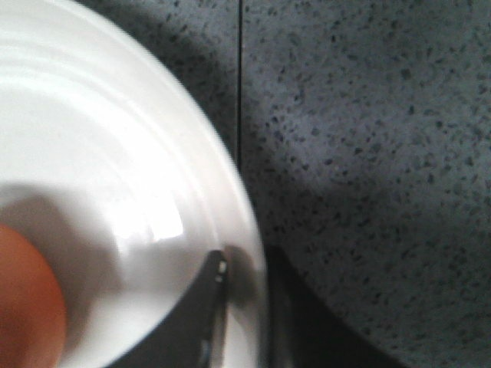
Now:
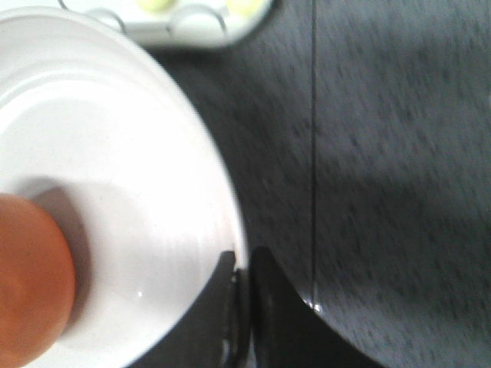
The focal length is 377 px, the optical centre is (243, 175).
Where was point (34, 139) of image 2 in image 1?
out of view
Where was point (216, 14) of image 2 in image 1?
out of view
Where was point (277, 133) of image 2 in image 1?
out of view
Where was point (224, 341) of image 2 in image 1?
on the gripper
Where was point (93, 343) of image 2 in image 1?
out of view
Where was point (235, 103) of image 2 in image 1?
out of view
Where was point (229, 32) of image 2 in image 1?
out of view
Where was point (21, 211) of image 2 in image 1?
out of view
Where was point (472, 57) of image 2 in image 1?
out of view
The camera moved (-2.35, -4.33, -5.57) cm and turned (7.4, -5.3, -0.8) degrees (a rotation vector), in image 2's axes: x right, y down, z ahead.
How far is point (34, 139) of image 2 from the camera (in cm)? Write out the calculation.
Same point in image 1: out of view, so can't triangulate
Estimated depth ≈ 17.0 cm
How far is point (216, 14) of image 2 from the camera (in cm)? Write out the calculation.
Same point in image 1: out of view, so can't triangulate
Estimated depth ≈ 19.7 cm
